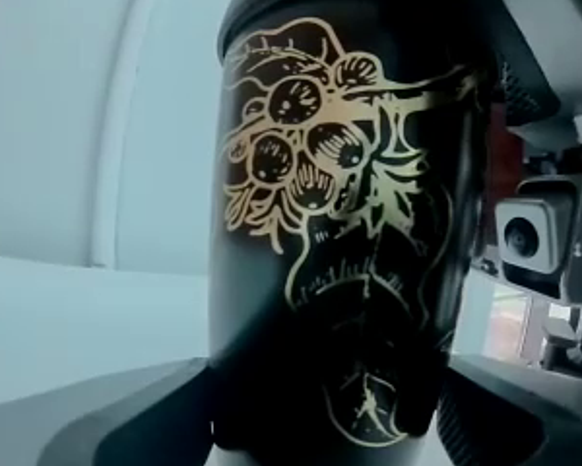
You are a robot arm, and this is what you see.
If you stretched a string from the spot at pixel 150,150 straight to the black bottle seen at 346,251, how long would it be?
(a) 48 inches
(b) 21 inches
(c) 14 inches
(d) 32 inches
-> b
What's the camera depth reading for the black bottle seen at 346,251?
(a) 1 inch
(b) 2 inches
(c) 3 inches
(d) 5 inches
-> c
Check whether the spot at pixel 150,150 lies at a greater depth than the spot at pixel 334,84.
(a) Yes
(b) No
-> a
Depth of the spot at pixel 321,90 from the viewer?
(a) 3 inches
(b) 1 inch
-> a
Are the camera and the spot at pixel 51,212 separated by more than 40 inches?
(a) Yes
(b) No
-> b
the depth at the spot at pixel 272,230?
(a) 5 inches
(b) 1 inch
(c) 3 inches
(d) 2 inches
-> c
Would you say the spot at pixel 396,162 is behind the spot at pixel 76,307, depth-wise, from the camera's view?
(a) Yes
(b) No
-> b
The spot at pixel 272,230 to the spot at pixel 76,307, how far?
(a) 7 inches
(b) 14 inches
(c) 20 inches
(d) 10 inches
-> c
